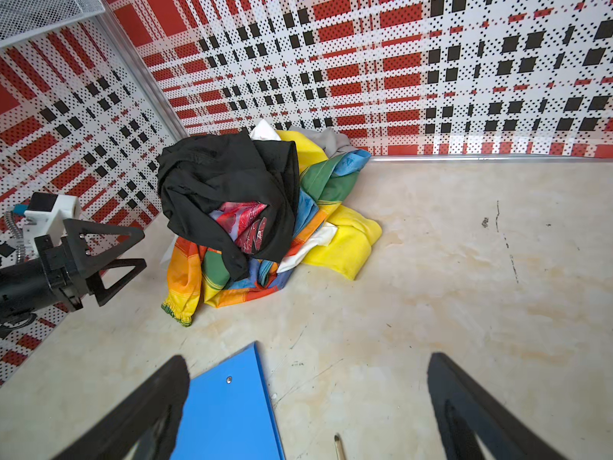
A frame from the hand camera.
**need distance the spot at 320,190 to the spot at 242,29
Measure in centimeters. Leave out the unit.**
38.0

**Find a yellow cloth. Give the pixel, then the depth in centimeters.**
353,242, 40.2 centimetres

**How far do you reckon the spot at 146,34 is from the spot at 590,23? Measure in centimeters. Leave out the unit.**
83.0

